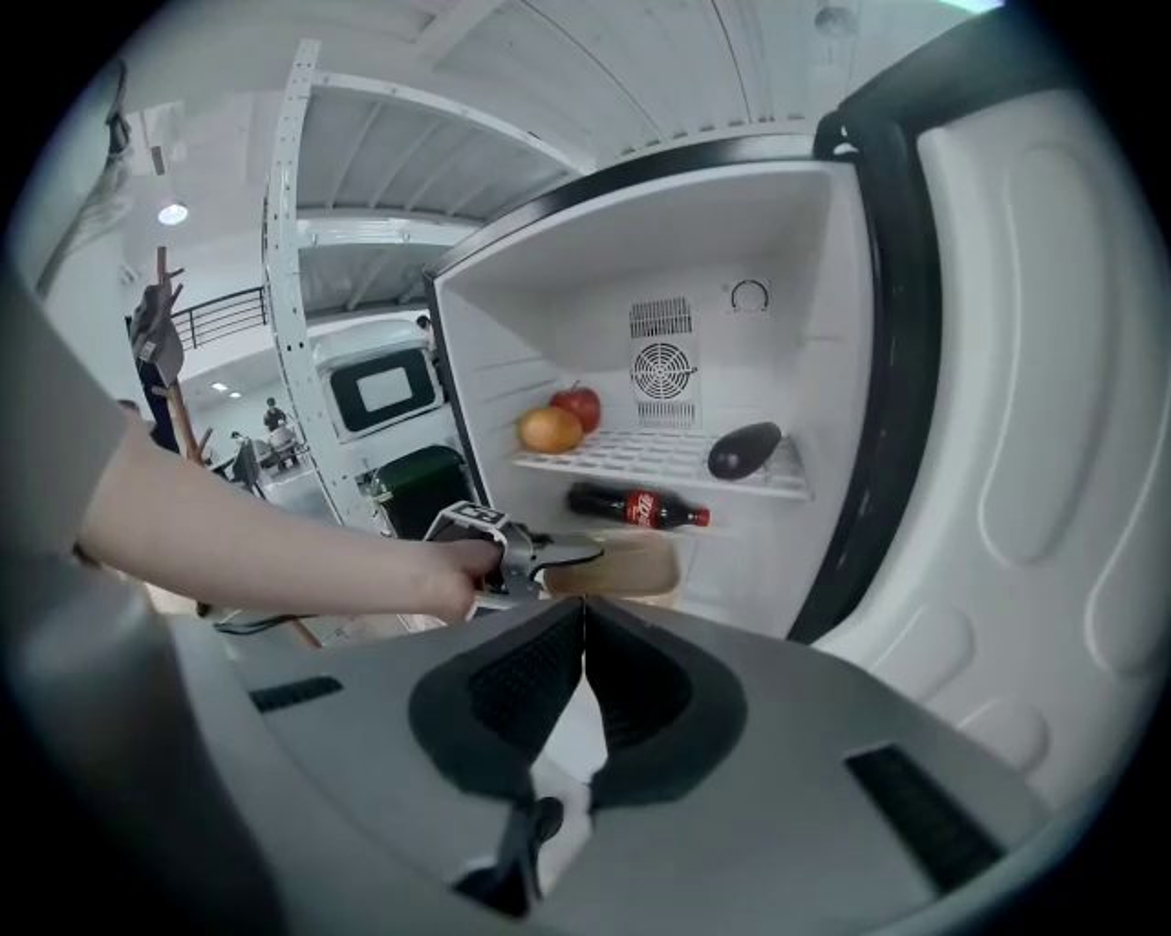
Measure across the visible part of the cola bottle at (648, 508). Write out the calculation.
Actual size ≈ 24.5 cm
Edges: (567, 500), (709, 515)
Apparent size = √((709 - 567)² + (515 - 500)²) = 143 px
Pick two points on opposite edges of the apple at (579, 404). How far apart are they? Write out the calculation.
Actual size ≈ 6.8 cm
Edges: (563, 391), (599, 420)
Apparent size = √((599 - 563)² + (420 - 391)²) = 46 px
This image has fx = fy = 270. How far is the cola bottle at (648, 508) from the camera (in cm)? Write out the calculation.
Distance = focal length × actual size / apparent size = 270 × 24.5 / 143 = 46.3 cm
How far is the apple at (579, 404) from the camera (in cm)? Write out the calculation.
Distance = focal length × actual size / apparent size = 270 × 6.8 / 46 = 39.9 cm
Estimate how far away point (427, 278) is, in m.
0.26
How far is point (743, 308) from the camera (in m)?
0.29
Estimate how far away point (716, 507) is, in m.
0.40
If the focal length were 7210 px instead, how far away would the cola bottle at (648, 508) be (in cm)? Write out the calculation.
Distance = focal length × actual size / apparent size = 7210 × 24.5 / 143 = 1235.3 cm
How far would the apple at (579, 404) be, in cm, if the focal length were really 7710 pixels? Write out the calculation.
Distance = focal length × actual size / apparent size = 7710 × 6.8 / 46 = 1139.7 cm
